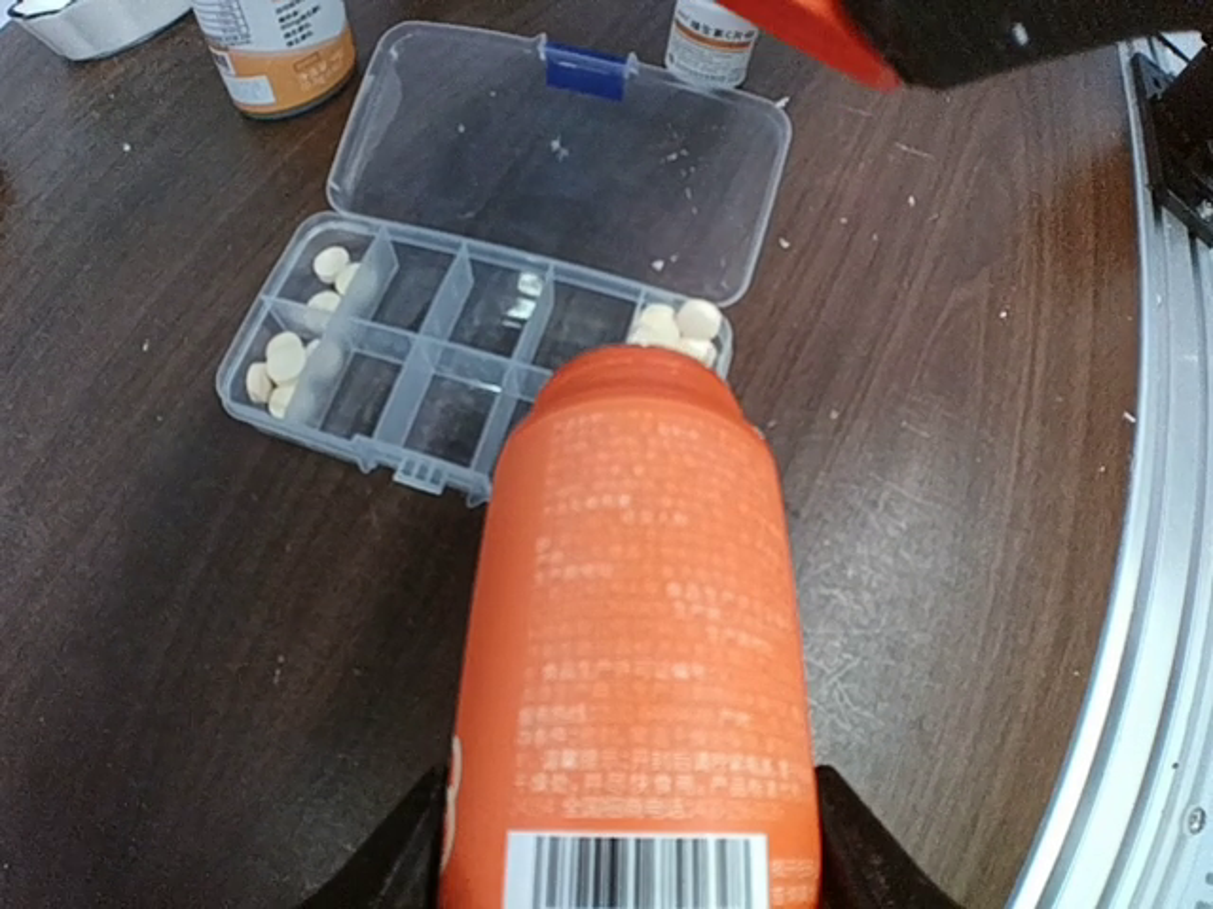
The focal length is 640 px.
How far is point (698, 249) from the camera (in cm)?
19.0
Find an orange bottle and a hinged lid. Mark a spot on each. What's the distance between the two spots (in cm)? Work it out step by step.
Orange bottle: pixel (633, 758), depth ~ 6.3 cm
Hinged lid: pixel (537, 146), depth ~ 19.0 cm
Difference across the image ~ 14.1 cm
Depth difference = 19.0 - 6.3 = 12.7 cm
Straight-line distance = sqrt(difference across the image**2 + depth difference**2) = sqrt(14.1**2 + 12.7**2) = 19.0 cm
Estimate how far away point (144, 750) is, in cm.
12.8
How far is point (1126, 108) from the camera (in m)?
0.275
